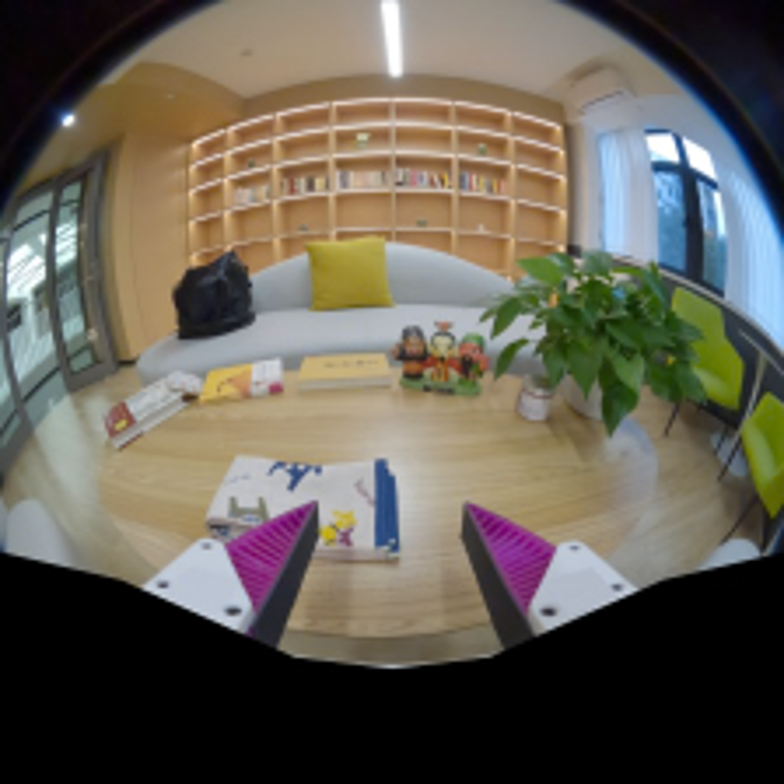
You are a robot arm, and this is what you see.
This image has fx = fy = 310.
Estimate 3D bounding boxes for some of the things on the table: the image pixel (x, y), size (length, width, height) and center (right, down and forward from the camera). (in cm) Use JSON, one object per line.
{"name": "white and blue book", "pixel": [358, 519], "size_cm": [23.9, 13.0, 3.3], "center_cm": [-11.4, 14.6, 36.1]}

